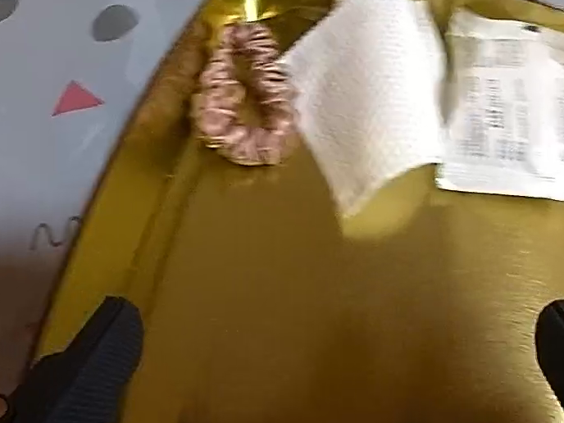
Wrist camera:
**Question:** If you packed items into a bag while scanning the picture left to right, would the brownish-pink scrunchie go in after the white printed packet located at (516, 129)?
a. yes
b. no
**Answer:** b. no

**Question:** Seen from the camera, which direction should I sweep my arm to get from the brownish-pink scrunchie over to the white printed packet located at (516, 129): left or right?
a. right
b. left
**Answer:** a. right

